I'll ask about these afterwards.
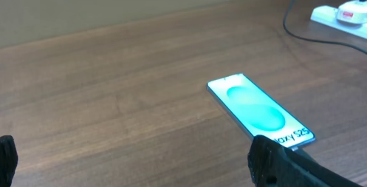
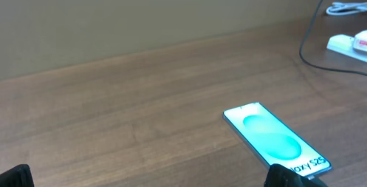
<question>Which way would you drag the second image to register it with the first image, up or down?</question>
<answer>up</answer>
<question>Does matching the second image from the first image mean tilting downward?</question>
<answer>no</answer>
